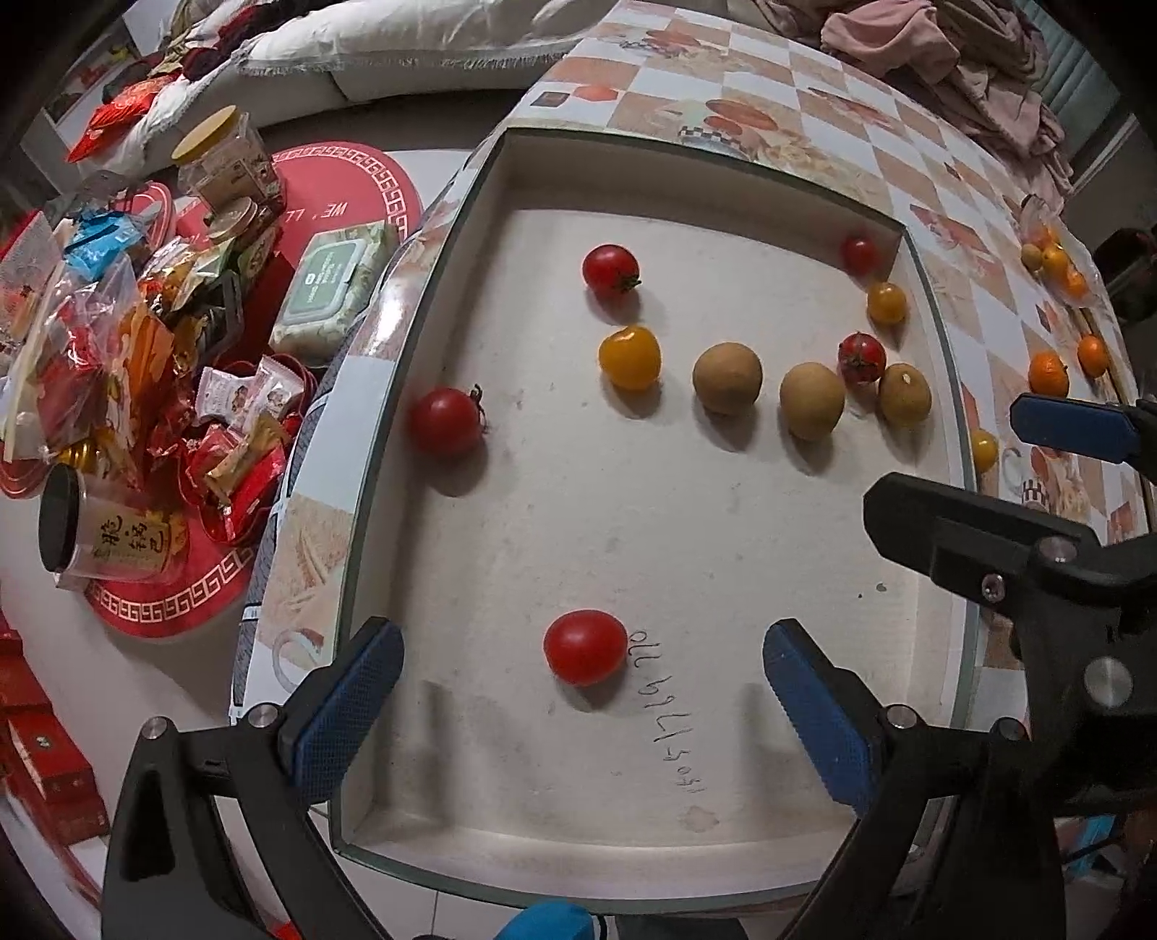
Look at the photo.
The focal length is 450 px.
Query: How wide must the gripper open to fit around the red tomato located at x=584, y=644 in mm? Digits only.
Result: 24
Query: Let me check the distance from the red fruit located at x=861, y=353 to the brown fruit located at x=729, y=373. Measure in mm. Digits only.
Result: 67
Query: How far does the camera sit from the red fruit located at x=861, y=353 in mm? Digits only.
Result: 147
